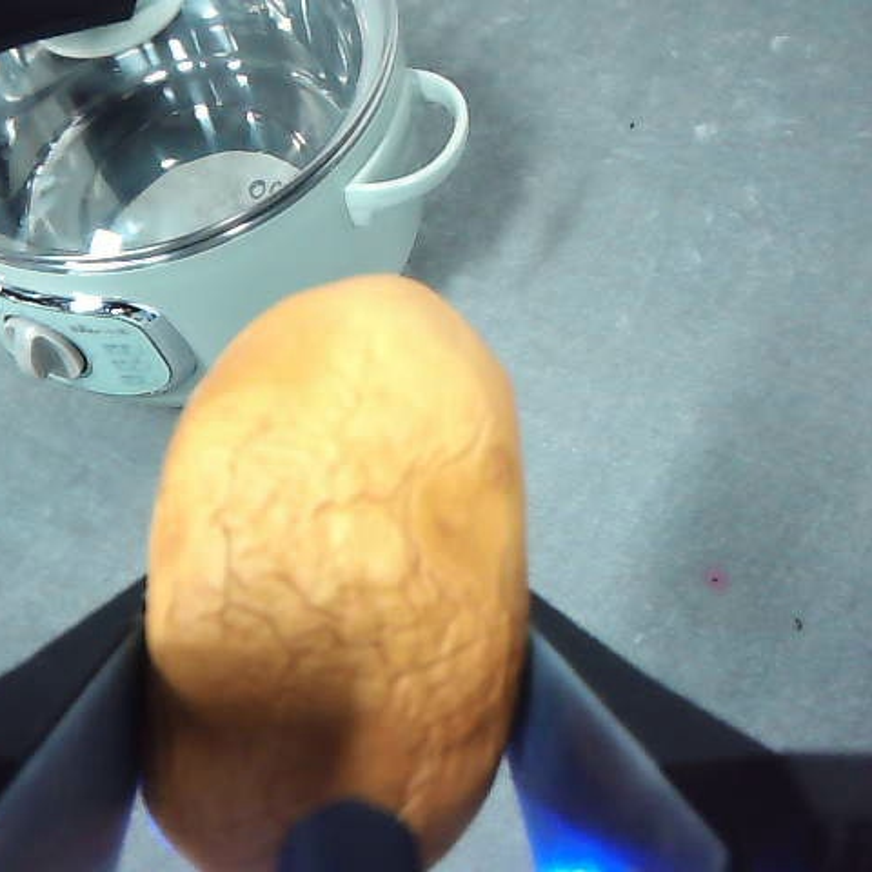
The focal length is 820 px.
(1) farther from camera: the lid seen at (44, 155) or the knob seen at (44, 353)?
Solution: the lid
(2) Calculate the distance from the lid seen at (44, 155) to the orange-brown oval potato seen at (338, 554).
Solution: 16.1 inches
(3) Please, the length of the knob seen at (44, 353)?
Solution: 1.5 inches
(4) Estimate how far from the lens the orange-brown oval potato seen at (338, 554) is.
Solution: 3.5 inches
